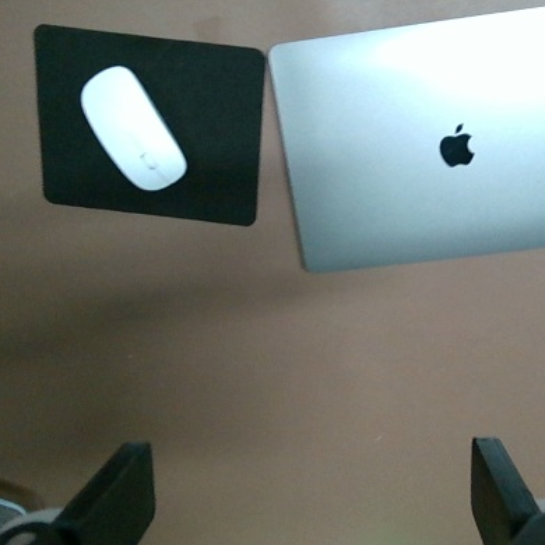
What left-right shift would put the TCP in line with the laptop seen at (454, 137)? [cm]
Right 10.3 cm

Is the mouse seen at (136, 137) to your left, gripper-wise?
Yep

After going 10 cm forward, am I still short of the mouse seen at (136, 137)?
Yep

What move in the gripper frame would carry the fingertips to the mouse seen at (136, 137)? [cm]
Left 17.8 cm, up 13.2 cm, forward 32.4 cm

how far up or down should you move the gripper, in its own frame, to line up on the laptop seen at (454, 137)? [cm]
Up 13.2 cm

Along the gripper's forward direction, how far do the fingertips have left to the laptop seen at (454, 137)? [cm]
Around 33.1 cm

